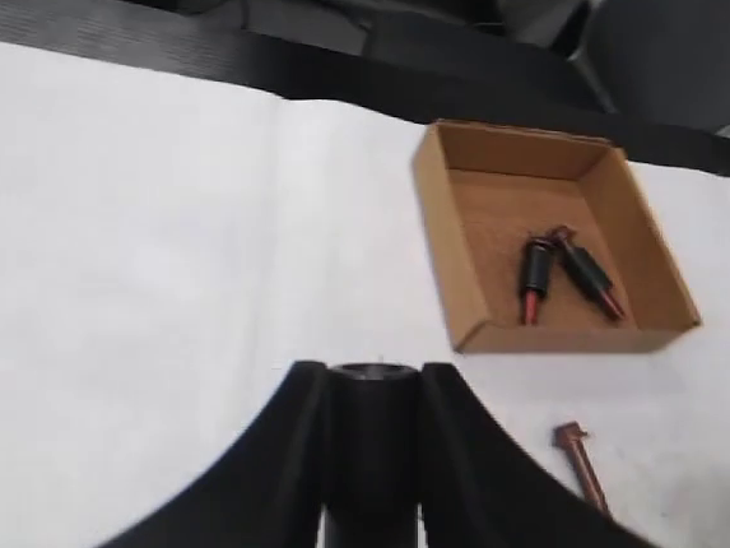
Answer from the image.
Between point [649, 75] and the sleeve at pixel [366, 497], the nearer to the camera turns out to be the sleeve at pixel [366, 497].
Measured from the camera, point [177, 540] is 0.065 m away.
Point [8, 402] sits 0.278 m from the camera.
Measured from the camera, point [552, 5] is 1.619 m away.
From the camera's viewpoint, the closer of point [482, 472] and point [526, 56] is point [482, 472].
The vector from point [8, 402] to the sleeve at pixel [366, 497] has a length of 0.232 m.
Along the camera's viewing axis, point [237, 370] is 0.320 m out.
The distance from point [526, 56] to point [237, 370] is 1.013 m.
